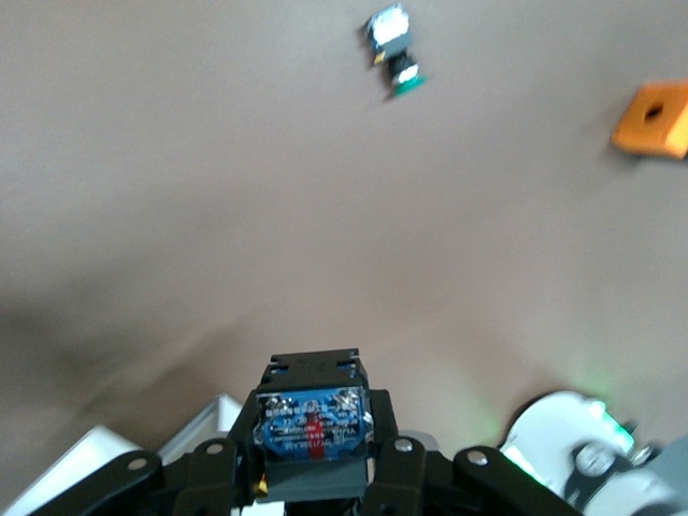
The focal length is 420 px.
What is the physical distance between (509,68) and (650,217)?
1.025ft

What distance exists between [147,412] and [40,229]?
24.3cm

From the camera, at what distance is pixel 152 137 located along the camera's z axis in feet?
1.34

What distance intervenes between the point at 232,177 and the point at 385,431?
1.194ft

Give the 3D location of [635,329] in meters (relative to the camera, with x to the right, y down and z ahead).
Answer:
(0.452, 0.109, 0.644)

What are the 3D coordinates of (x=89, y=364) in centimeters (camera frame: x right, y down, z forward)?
(-29.1, 11.9, 46.7)

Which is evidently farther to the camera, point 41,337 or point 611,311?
point 611,311

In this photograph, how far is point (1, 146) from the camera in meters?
0.38

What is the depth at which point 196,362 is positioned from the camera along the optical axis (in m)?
0.49

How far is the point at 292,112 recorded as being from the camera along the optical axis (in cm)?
42.9

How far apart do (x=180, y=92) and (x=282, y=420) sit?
373mm

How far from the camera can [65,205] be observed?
409 millimetres

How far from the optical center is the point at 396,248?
506 millimetres

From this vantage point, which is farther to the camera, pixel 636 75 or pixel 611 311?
pixel 611 311

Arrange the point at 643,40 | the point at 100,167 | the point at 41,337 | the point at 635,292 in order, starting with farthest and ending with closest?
the point at 635,292
the point at 643,40
the point at 41,337
the point at 100,167

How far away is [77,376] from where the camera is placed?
0.47 metres

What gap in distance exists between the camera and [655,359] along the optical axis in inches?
26.63
